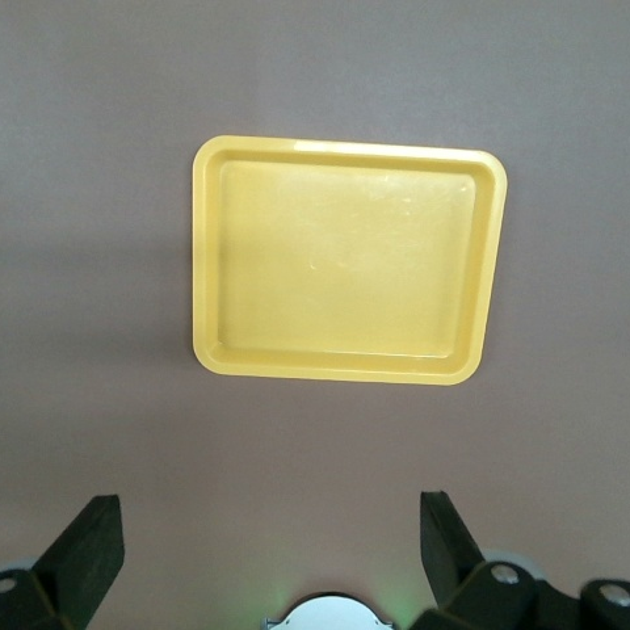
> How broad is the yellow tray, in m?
0.336 metres
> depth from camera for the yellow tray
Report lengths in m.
0.583 metres
